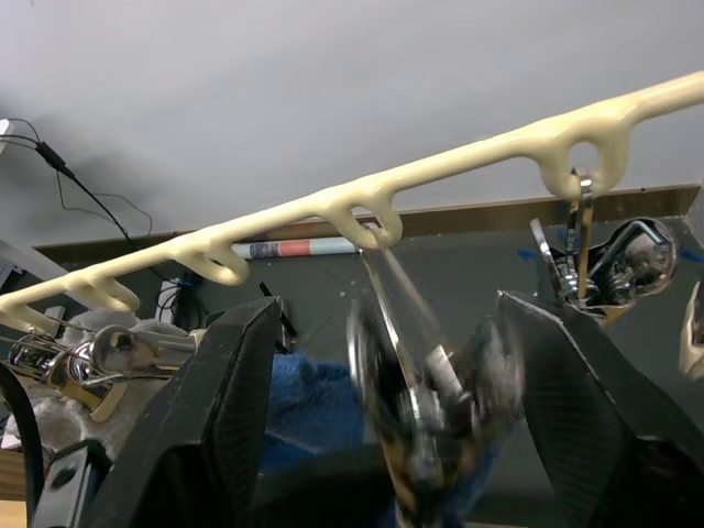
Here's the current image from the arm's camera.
The camera is separated from the spot at [37, 440] by 153 mm.
Seen from the camera, the spot at [24, 245] lies at a depth of 880 mm.
From the viewpoint of this photo, the spot at [223, 362] is 72 mm away.
The z-distance from the camera to the spot at [602, 408] is 65 mm.
distance from the spot at [24, 245] to the spot at [602, 408] is roughly 1086 mm
Seen from the camera, the spot at [260, 413] lies at a depth of 84 mm.
Seen from the camera, the spot at [600, 382] lies at a depth of 66 mm.
In the real scene, the spot at [600, 382] and the spot at [612, 371] are separated by 3 mm, point to point.
